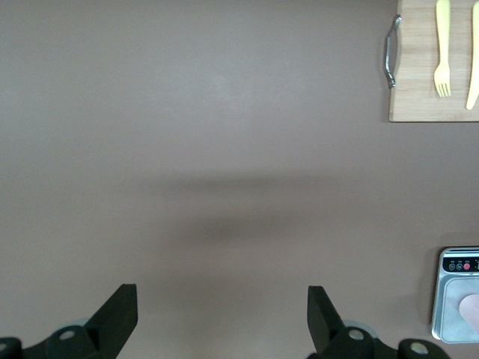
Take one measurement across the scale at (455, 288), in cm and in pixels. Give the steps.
Real span ~ 20.0 cm
Edge pixels: (455, 247), (455, 343)
Span in the image = 343 - 247 = 96 px
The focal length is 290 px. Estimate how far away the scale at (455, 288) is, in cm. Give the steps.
Depth = focal length * real span / span in the image = 290 * 20.0 / 96 = 60.4 cm
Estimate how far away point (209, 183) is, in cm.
55.0
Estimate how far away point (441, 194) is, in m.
0.560
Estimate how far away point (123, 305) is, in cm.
13.4
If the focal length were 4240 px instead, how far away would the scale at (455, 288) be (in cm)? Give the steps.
Depth = focal length * real span / span in the image = 4240 * 20.0 / 96 = 883.3 cm
